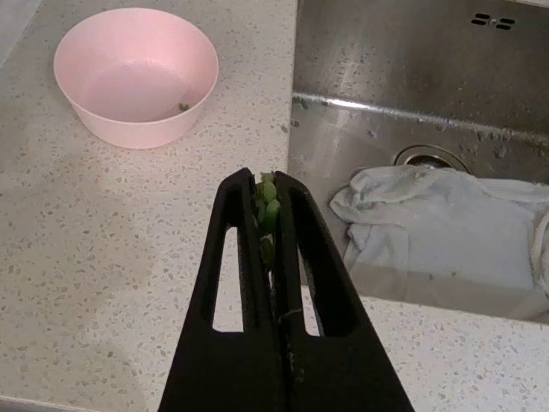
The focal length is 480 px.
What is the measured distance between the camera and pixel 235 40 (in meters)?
0.447

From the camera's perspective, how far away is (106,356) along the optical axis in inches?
10.89

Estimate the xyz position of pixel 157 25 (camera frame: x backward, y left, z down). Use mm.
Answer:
(-400, 100, -153)

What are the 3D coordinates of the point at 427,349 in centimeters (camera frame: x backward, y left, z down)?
(-33.2, -10.0, 9.5)

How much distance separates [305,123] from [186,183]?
1.272 ft

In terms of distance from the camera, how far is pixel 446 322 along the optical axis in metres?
0.346

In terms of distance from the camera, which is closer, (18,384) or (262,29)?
(18,384)

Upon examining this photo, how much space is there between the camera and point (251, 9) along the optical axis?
0.476 metres

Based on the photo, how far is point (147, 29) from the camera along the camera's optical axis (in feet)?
1.317

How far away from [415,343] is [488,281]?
0.336 meters

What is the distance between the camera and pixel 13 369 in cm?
26.2

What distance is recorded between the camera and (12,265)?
29.2 centimetres

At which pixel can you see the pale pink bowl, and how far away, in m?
(136, 76), 0.409 m

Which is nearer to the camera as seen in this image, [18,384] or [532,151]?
[18,384]

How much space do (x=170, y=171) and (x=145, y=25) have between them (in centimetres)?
13.8

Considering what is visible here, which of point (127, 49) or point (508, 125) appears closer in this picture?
point (127, 49)

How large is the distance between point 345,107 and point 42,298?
0.561 metres

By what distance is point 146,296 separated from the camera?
0.301m
